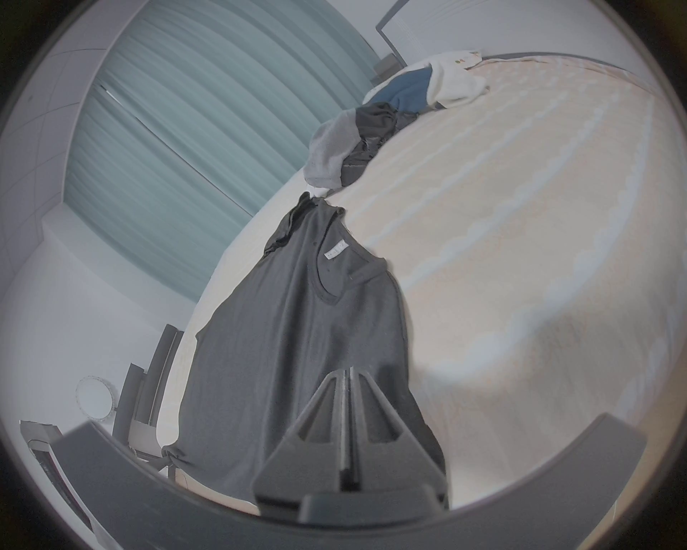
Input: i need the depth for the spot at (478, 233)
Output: 12.3cm
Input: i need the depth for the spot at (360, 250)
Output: 19.1cm
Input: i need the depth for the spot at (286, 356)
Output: 18.0cm
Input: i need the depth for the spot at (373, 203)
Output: 24.9cm
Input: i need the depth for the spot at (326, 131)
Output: 35.0cm
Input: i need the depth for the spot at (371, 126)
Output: 34.5cm
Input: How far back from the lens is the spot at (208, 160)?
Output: 119.5cm
